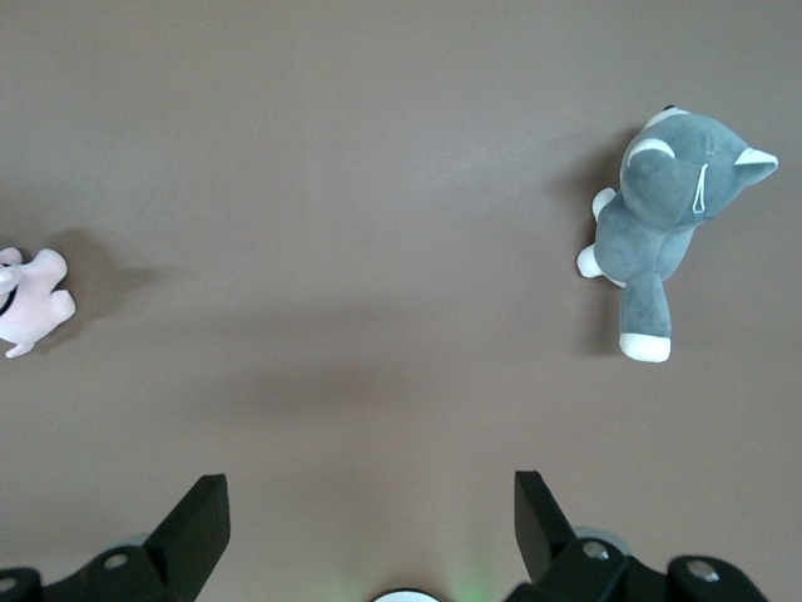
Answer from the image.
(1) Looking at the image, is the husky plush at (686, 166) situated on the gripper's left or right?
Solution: Right for the husky plush at (686, 166).
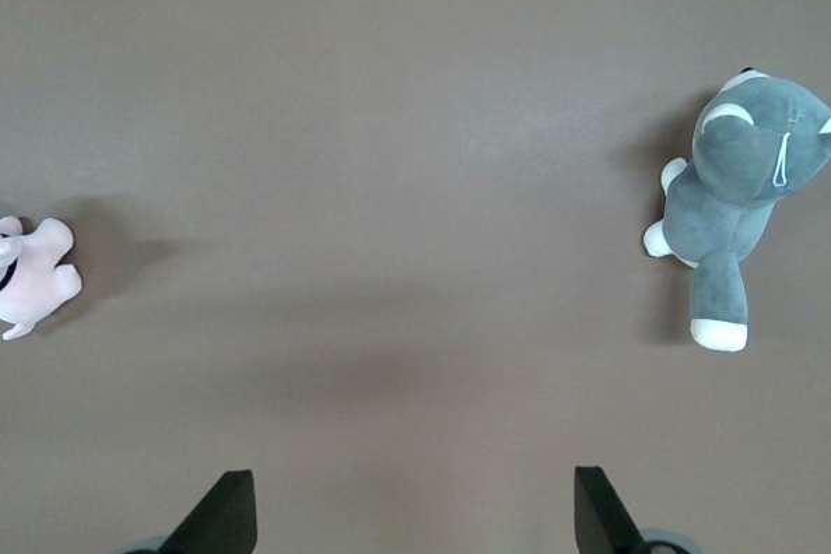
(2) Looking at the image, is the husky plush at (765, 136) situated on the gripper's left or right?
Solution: Right for the husky plush at (765, 136).
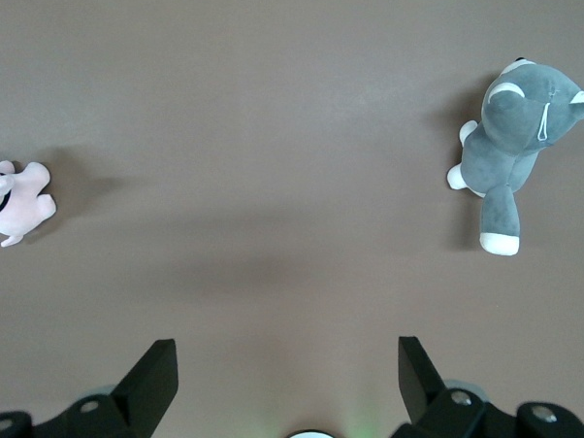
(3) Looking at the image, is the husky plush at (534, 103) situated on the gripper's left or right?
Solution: Right for the husky plush at (534, 103).
